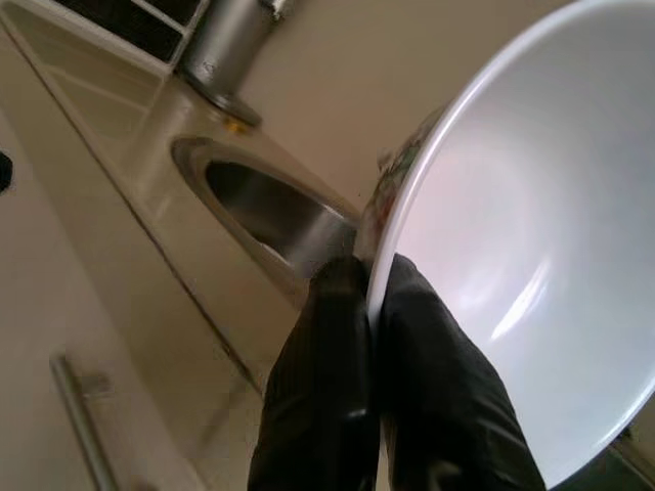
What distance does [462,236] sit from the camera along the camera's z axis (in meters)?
0.140

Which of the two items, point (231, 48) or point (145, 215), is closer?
point (145, 215)

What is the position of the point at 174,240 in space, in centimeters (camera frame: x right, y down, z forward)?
(-10.8, 0.0, 29.4)

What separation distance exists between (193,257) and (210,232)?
55 mm

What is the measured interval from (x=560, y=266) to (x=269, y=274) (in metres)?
0.227

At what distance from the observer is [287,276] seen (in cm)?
35.8

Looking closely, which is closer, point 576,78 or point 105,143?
point 576,78

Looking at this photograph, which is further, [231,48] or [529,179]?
[231,48]

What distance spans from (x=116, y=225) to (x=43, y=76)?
10.65 inches

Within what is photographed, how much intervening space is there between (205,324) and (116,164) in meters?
0.184

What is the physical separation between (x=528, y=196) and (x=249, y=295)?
0.201m

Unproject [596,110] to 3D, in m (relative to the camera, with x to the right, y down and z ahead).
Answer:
(0.078, -0.038, 0.120)

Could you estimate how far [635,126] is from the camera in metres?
0.123

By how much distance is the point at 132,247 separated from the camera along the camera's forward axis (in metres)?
0.317

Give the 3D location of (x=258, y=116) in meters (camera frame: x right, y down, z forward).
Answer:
(-0.174, -0.312, 1.045)

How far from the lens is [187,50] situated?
0.909 m

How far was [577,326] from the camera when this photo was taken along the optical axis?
157mm

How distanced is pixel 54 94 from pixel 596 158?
51.3cm

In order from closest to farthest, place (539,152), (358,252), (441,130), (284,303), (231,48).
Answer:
(441,130) → (358,252) → (539,152) → (284,303) → (231,48)

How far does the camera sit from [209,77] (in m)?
0.968

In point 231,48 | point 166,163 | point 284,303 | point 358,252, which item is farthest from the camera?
point 231,48

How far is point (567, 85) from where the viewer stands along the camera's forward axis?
10.9 centimetres

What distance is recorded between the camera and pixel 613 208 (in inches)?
5.63
